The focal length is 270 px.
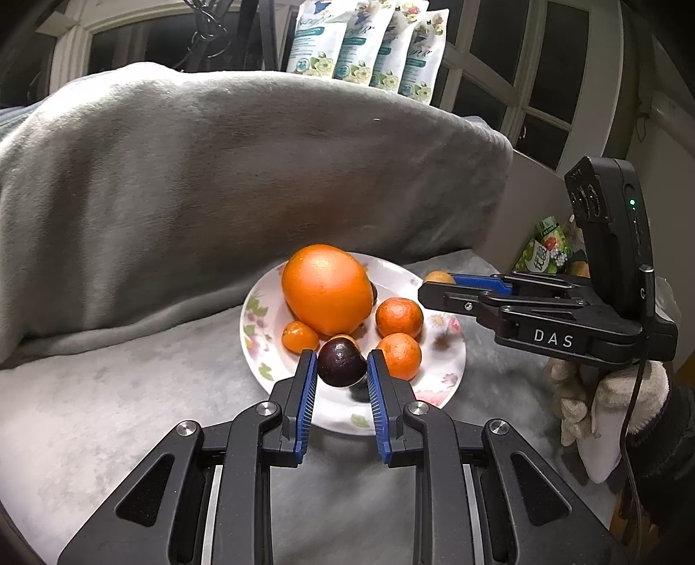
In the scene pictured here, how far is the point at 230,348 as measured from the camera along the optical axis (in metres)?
0.195

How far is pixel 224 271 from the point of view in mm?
212

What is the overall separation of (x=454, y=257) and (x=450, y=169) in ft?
0.452

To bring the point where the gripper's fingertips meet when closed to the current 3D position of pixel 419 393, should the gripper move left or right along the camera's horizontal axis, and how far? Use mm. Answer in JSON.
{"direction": "right", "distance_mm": 55}

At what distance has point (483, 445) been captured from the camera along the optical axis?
0.062 m

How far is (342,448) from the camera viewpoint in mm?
154

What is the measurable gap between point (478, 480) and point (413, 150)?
25.8cm

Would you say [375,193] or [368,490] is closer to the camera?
[368,490]

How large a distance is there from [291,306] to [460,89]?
4.897 ft

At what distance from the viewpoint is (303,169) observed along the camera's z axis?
0.187m

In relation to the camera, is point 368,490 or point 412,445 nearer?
point 412,445

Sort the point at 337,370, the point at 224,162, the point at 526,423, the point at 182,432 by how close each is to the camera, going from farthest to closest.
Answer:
the point at 526,423
the point at 224,162
the point at 337,370
the point at 182,432

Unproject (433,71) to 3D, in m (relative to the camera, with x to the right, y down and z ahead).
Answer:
(0.156, -0.371, 0.324)

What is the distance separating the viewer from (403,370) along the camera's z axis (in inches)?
6.98

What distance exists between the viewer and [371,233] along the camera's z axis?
274 millimetres

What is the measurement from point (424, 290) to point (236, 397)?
150 millimetres

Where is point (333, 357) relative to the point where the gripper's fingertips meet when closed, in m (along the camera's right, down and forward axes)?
(-0.004, -0.004, -0.013)

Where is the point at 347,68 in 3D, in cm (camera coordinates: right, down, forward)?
(0.7, -33.1, 29.9)

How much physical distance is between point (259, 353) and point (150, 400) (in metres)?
0.095

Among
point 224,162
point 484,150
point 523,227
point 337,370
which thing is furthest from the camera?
point 523,227

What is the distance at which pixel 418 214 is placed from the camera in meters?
0.288

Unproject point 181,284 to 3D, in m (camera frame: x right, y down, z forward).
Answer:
(-0.134, -0.004, 0.193)

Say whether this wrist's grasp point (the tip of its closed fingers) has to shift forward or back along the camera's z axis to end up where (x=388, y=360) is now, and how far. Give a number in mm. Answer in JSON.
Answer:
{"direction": "forward", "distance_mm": 49}

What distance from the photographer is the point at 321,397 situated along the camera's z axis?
16.6 centimetres

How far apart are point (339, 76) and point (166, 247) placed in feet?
1.142

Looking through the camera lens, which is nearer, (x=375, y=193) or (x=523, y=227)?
(x=375, y=193)

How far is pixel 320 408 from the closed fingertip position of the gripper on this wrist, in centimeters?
4.7
